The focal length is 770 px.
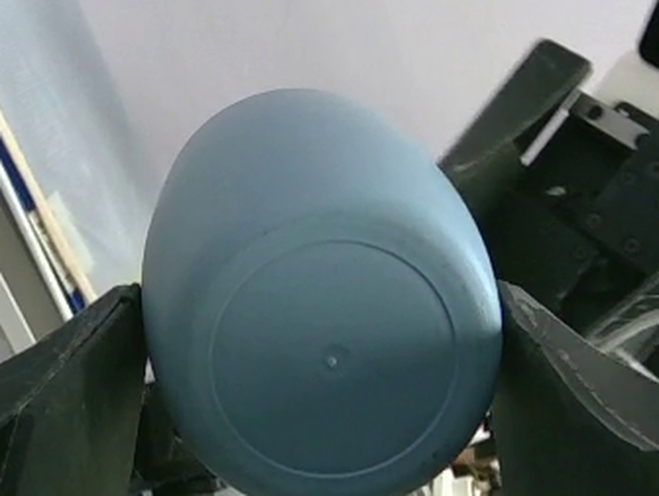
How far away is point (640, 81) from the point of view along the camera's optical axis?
0.28 metres

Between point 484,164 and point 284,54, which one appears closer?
point 484,164

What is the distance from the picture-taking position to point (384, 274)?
0.11 m

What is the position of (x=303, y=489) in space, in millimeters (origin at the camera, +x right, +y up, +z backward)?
(-4, -38, -123)

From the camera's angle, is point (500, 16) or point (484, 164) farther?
point (500, 16)

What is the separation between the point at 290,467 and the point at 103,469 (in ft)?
0.09

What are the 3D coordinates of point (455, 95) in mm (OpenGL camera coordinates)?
(120, 146, -732)

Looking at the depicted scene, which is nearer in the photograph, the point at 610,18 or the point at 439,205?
the point at 439,205

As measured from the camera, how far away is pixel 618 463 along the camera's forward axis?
7.9 cm

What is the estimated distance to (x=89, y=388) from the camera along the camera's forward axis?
0.11 m

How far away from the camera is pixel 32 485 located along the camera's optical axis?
0.291 ft

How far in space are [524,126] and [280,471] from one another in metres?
0.17

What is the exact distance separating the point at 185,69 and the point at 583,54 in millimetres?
381

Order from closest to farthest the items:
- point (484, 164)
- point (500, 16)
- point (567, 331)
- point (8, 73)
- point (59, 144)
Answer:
point (567, 331) < point (484, 164) < point (8, 73) < point (59, 144) < point (500, 16)

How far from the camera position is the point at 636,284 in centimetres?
25.8

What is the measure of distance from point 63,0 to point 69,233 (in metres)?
0.24

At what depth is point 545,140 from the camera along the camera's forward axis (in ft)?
0.92

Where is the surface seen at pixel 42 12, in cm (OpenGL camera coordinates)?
(-25.8, 21.1, -67.0)

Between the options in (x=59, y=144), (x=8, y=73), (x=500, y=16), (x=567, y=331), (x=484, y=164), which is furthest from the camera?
(x=500, y=16)

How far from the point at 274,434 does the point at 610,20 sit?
2.173ft

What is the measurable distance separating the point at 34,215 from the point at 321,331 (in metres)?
0.52

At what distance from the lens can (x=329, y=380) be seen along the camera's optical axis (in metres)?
0.12

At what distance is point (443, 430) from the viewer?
0.12 m
